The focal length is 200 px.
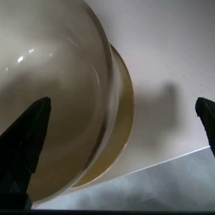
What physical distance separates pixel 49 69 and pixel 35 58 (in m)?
0.01

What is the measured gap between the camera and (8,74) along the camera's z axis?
0.17 metres

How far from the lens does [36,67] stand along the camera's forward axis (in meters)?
0.17

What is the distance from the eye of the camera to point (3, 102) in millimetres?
169

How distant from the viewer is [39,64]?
16.6 centimetres

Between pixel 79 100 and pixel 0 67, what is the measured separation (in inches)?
2.78

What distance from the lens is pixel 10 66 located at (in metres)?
0.17

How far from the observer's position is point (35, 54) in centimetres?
16.3

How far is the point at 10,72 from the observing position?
0.17m

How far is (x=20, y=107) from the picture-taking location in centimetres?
17.1

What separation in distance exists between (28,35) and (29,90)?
0.04m

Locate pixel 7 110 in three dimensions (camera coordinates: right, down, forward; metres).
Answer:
(-0.086, 0.003, 0.170)

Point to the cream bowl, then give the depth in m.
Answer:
(21, 89), 0.169 m

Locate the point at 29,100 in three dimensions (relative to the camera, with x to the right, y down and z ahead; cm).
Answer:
(-6.7, -0.6, 17.0)

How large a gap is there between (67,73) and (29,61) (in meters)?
0.03
